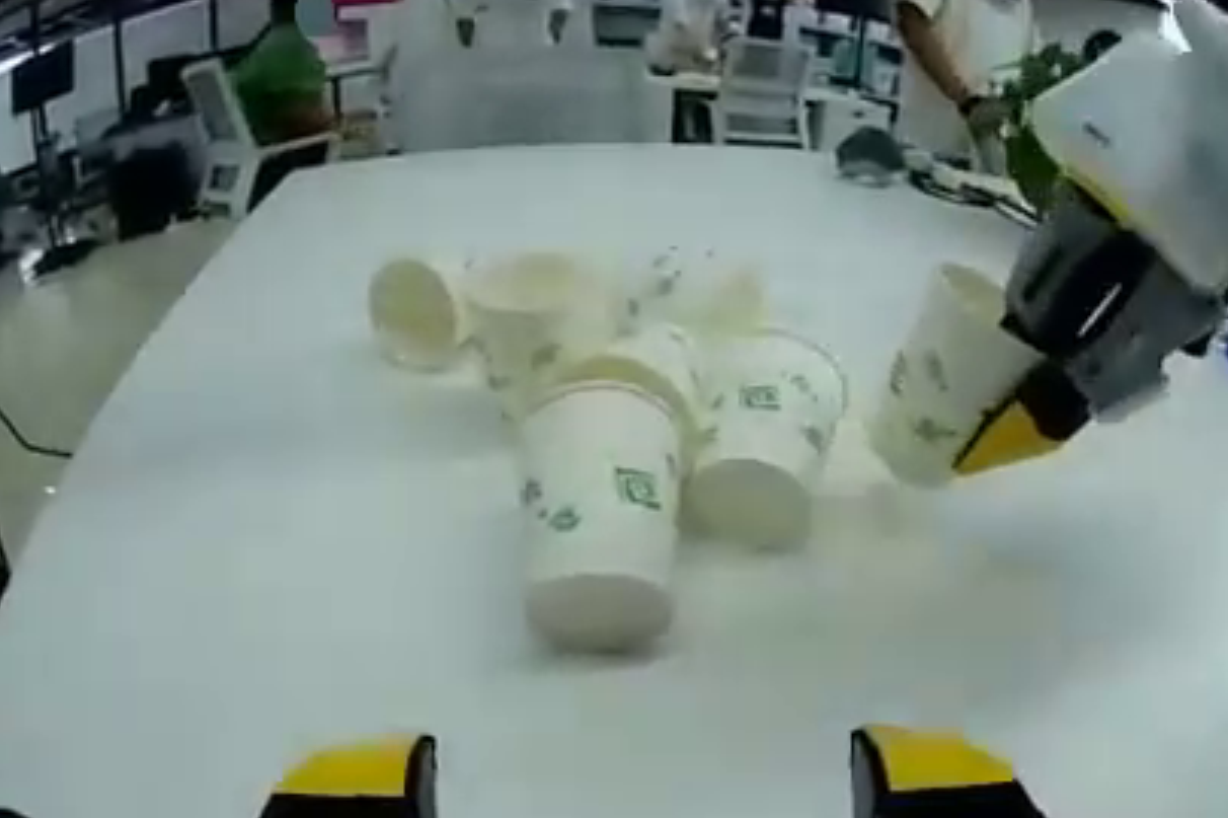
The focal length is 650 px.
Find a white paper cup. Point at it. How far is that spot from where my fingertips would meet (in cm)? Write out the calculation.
Where the fingertips would meet: at (625, 691), depth ≈ 12.4 cm
White paper cup: at (600, 442), depth ≈ 23.8 cm
Forward = object depth - fingertip depth = 23.8 - 12.4 = 11.4 cm
Right of the fingertips ≈ -1.1 cm
Down from the fingertips ≈ -5.1 cm
Distance = sqrt(forward^2 + right^2 + down^2) = sqrt(11.4^2 + (-1.1)^2 + (-5.1)^2) = 12.5 cm
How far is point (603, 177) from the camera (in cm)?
84.3
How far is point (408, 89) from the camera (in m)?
0.965
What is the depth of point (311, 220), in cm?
67.6
